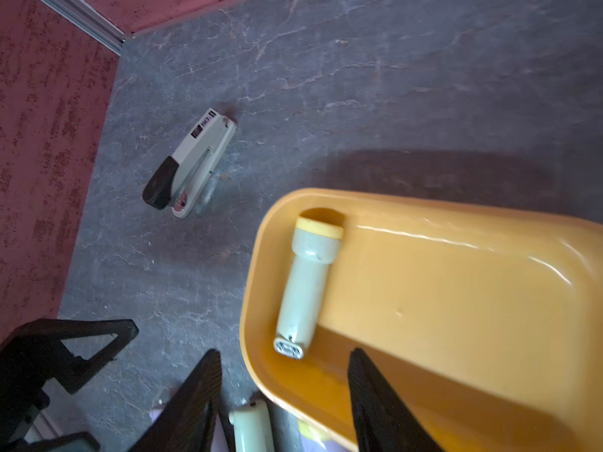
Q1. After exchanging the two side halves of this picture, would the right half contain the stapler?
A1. yes

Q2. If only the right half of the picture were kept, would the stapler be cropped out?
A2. yes

